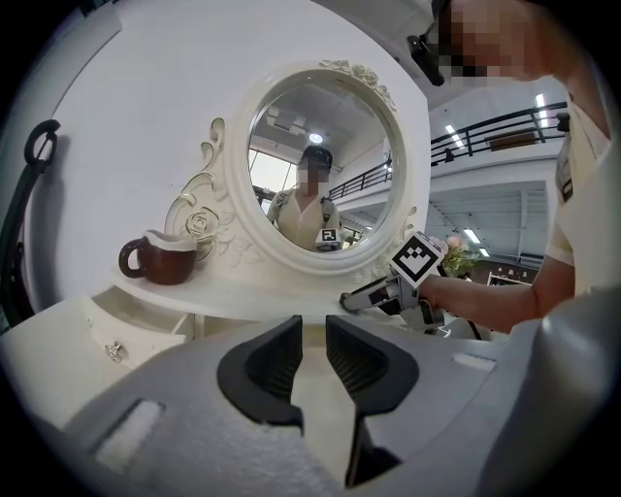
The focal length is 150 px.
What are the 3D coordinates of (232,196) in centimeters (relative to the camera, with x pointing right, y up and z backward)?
(-15.7, 9.4, -25.9)

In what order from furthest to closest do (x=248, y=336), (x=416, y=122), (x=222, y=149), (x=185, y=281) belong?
(x=416, y=122), (x=222, y=149), (x=185, y=281), (x=248, y=336)

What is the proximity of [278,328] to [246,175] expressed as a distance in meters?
0.286

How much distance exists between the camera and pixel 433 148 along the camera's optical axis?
2187 millimetres

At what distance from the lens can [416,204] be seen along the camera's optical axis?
0.476m

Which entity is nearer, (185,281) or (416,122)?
(185,281)

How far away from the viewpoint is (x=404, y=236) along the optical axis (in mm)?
429

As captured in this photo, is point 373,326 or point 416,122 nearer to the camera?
point 373,326

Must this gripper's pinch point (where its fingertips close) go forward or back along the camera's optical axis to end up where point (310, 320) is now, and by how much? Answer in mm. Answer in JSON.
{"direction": "forward", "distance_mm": 117}

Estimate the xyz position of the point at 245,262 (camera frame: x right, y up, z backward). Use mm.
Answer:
(-143, -38, -292)

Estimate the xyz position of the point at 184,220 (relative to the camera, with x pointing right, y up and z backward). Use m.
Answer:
(-0.244, 0.046, -0.226)

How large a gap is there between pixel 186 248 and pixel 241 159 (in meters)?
0.197

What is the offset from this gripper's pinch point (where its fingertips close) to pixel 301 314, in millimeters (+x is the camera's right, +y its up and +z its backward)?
(-28, -64, -124)

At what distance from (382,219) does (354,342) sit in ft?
1.366

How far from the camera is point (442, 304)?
0.595 feet

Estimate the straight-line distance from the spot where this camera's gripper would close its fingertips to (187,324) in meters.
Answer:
0.185

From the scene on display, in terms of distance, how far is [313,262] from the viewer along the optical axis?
325 millimetres

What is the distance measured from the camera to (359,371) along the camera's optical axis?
65 mm

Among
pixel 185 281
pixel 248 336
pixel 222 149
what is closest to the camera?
pixel 248 336

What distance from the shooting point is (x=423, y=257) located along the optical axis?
0.614ft

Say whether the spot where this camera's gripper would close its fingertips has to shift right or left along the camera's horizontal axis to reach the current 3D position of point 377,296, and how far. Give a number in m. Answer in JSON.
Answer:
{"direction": "right", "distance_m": 0.103}

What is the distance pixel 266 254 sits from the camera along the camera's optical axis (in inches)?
11.87

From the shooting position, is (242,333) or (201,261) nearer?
(242,333)

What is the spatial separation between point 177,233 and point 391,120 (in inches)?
27.29

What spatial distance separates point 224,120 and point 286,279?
37.6cm

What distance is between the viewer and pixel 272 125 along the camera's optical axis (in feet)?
1.000

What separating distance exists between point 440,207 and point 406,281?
3.716 metres
